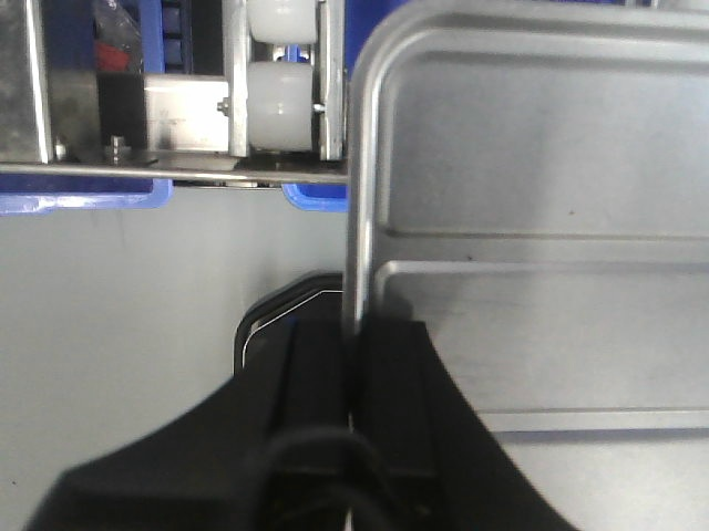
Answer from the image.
Q1. Is the white roller at (279, 104) more than 4 cm in width?
[1] No
[2] Yes
A1. 1

Q2. Depth reading at the white roller at (279, 104)?
[1] 20.9 cm
[2] 35.4 cm
A2. 1

